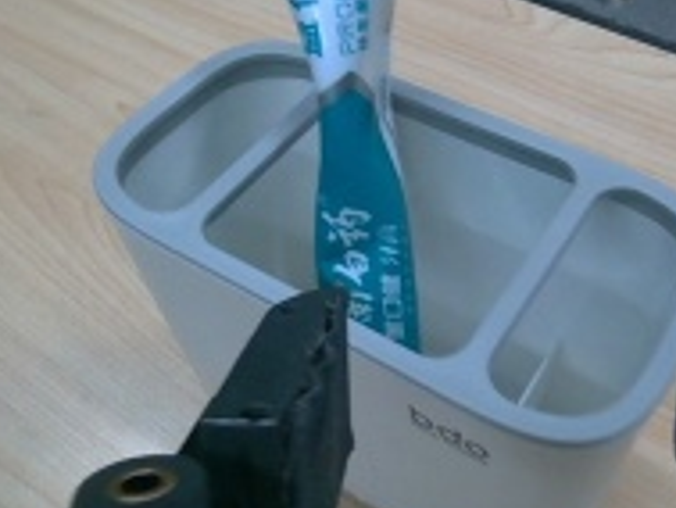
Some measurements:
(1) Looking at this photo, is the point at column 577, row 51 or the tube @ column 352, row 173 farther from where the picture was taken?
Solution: point at column 577, row 51
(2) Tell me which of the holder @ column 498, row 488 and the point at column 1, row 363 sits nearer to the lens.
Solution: holder @ column 498, row 488
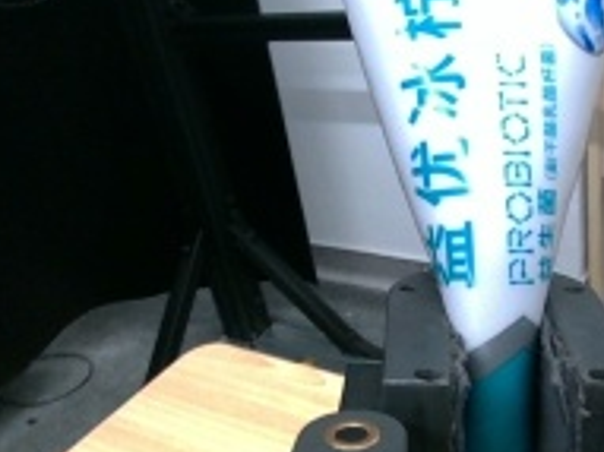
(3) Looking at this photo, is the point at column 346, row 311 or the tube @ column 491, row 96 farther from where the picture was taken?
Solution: point at column 346, row 311
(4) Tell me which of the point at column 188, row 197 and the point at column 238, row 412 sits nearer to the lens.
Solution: point at column 238, row 412
